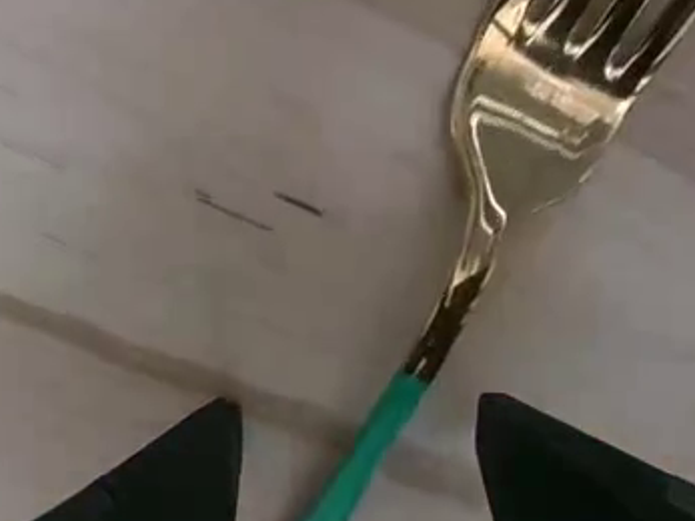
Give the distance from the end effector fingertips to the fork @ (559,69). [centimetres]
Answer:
6.1 centimeters
